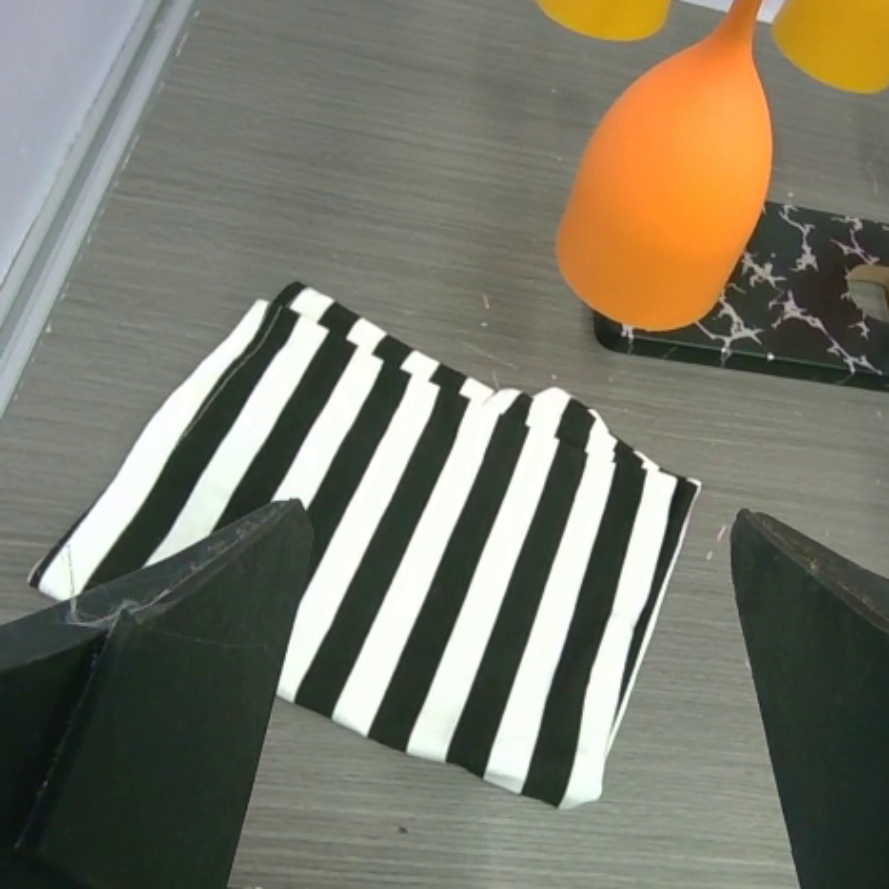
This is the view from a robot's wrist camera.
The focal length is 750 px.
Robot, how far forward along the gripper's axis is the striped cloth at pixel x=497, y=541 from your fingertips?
Roughly 0.129 m ahead of the tips.

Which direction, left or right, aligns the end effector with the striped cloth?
Should be left.

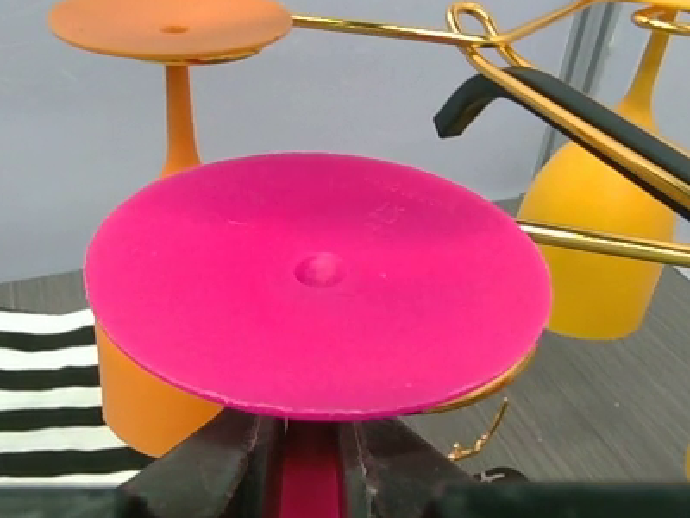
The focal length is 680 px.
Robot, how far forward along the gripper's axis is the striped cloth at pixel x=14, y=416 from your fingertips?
Roughly 0.145 m ahead of the tips.

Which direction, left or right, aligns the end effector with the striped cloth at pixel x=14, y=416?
Should be left.

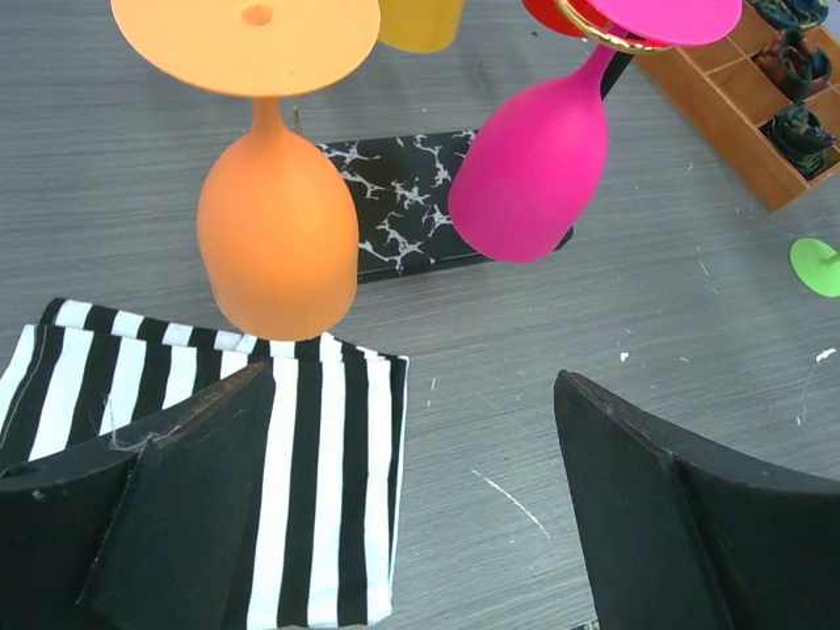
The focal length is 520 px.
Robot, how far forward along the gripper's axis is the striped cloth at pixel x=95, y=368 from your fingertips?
Roughly 0.122 m ahead of the tips.

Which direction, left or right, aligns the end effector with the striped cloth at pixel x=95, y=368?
Should be left.

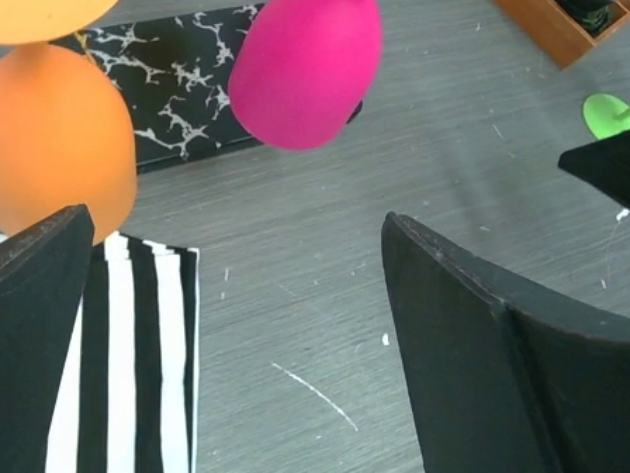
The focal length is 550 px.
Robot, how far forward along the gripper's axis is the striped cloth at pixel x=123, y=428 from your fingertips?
Roughly 0.008 m ahead of the tips.

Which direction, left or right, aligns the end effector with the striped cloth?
Should be left.

